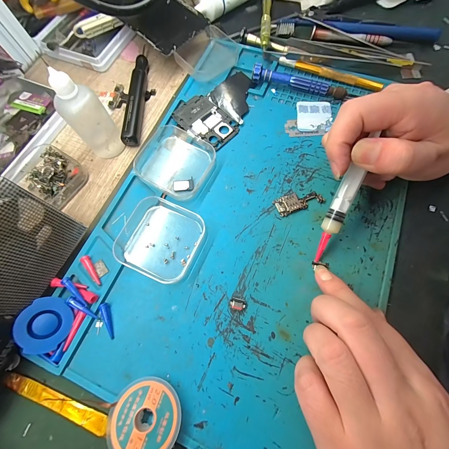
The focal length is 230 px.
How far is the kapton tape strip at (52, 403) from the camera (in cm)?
16.5
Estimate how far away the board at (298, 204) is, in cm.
20.8
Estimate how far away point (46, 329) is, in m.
0.166
